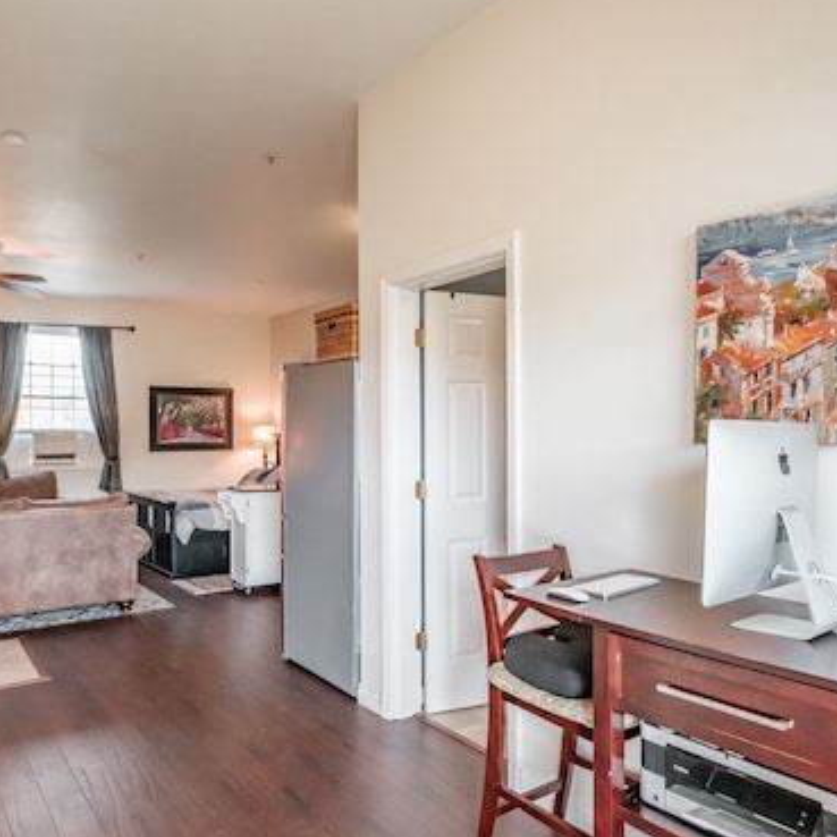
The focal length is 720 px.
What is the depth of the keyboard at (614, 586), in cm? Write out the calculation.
Opposite edges: (588, 596), (657, 577)
Actual size ~ 20.2 cm
Size in the image = sqrt((657 - 588)**2 + (596 - 577)**2) = 72 px
Depth = focal length * actual size / size in the image = 720 * 20.2 / 72 = 202.0 cm
